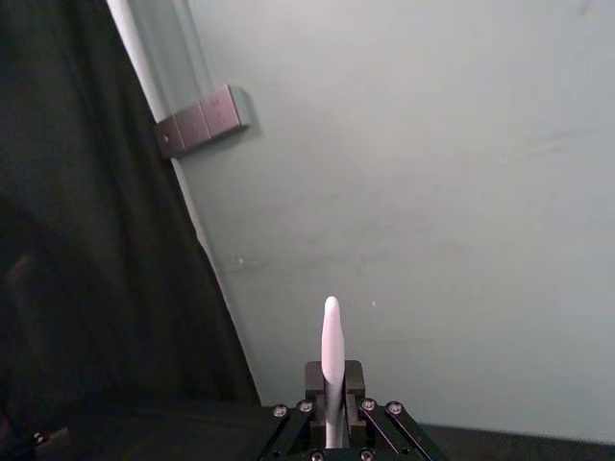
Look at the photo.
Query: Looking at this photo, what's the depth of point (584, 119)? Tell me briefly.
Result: It's 551 mm away.
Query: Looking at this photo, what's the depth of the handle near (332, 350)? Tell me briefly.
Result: It's 151 mm away.
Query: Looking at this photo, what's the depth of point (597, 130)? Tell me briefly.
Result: It's 547 mm away.
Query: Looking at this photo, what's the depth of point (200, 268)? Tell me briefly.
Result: It's 958 mm away.
